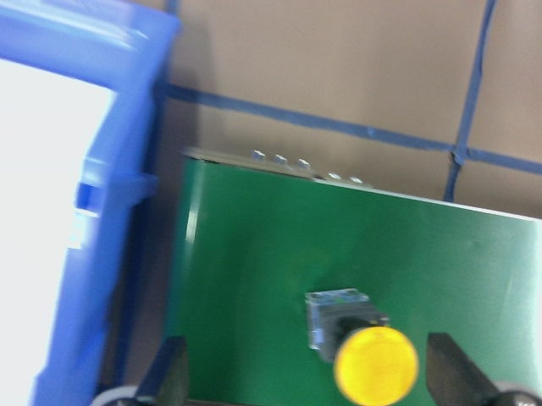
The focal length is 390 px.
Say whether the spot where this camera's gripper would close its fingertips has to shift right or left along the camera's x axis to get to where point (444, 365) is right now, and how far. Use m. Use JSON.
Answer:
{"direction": "right", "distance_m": 0.044}

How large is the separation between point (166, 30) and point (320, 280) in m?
0.179

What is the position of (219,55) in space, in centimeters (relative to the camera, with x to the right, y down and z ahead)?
(-4.0, -11.3, 29.7)

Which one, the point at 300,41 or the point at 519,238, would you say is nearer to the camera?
the point at 519,238

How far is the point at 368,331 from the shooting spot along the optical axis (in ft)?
0.565

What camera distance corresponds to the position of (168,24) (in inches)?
9.29

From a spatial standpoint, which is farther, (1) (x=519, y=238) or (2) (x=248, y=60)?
(2) (x=248, y=60)

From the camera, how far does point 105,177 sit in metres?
0.162

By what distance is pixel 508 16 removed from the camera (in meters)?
0.322

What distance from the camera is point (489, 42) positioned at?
1.058 feet

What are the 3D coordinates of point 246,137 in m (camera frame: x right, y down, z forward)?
(-0.021, -0.052, 0.306)

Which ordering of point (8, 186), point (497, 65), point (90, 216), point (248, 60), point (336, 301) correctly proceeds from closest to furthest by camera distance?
1. point (90, 216)
2. point (336, 301)
3. point (8, 186)
4. point (248, 60)
5. point (497, 65)

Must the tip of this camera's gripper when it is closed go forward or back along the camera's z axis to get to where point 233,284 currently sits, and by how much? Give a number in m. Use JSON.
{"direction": "forward", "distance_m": 0.082}

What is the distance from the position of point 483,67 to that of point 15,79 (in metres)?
0.349

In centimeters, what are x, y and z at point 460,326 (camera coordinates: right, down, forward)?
(12.8, 8.4, 26.8)

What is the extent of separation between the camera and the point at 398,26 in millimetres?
312

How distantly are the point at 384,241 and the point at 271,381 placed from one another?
115mm

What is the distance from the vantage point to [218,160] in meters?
0.233

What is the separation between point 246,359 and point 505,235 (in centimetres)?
19.1

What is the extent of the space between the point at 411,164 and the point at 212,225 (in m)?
0.181

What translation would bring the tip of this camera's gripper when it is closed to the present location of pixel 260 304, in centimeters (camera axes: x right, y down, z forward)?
(-2.0, 0.5, 8.5)

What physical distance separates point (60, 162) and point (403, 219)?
228 mm

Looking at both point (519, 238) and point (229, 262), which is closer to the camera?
point (229, 262)

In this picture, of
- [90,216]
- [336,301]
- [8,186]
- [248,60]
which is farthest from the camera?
[248,60]

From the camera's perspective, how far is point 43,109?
0.255 metres

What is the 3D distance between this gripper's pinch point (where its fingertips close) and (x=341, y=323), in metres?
0.062

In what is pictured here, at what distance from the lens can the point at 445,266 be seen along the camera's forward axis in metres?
0.263
